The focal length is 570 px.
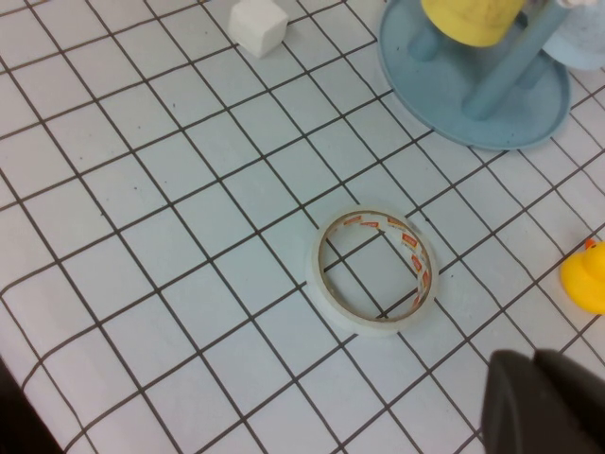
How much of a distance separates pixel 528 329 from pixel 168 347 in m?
0.24

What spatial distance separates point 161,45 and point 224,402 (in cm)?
26.1

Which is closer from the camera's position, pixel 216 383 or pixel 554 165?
pixel 216 383

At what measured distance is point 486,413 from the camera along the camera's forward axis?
0.12 meters

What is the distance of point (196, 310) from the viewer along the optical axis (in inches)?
13.79

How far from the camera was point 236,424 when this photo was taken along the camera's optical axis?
32.9 cm

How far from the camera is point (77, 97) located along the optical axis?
1.280 feet

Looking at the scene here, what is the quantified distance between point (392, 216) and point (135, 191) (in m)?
0.17

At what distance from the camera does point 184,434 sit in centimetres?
32.1

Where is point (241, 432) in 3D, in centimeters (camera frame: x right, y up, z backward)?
(-3.1, -11.4, -32.8)

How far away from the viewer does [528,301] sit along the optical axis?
40.9cm

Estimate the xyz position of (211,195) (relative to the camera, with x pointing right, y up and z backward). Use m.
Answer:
(-0.057, 0.026, -0.384)

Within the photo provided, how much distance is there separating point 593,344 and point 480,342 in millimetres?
88

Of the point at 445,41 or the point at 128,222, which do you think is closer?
the point at 128,222

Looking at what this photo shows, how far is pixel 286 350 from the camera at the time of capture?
353 mm

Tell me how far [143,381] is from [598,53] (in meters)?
0.40

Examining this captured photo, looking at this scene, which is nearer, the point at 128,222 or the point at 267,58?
the point at 128,222

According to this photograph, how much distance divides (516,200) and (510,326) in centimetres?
10.3

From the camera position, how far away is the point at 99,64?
0.41m

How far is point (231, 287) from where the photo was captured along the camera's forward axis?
0.36m

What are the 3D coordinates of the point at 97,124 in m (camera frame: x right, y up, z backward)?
(-0.133, 0.073, -0.386)
